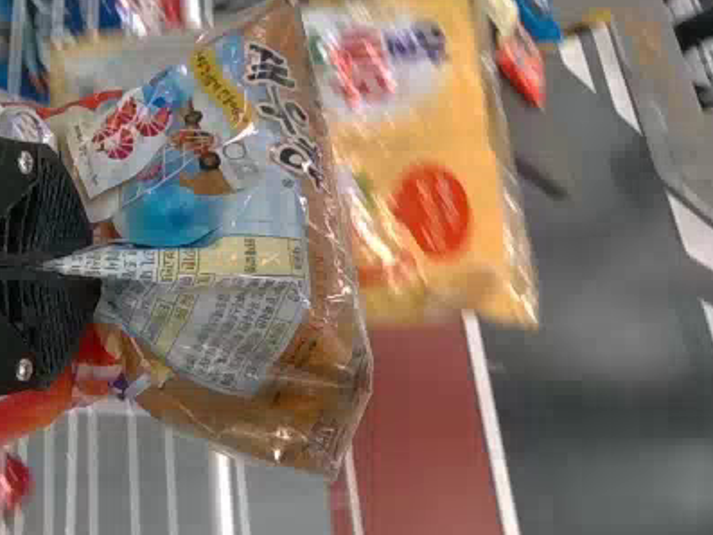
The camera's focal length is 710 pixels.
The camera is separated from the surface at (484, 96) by 13.3 inches.
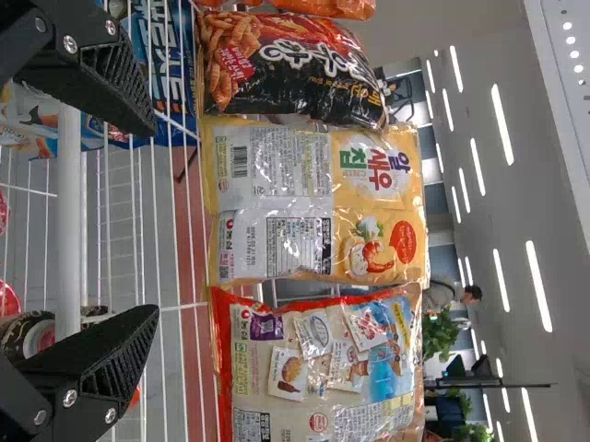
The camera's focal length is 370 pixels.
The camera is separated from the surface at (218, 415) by 12.3 inches.
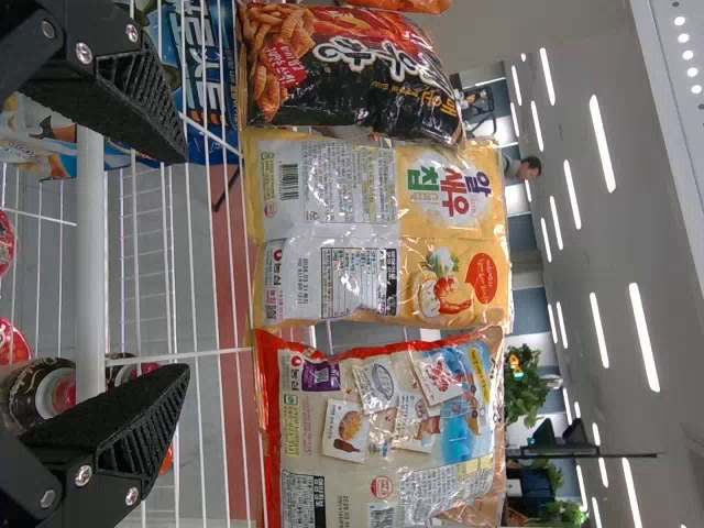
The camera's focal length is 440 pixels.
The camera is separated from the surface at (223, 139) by 15.6 inches.
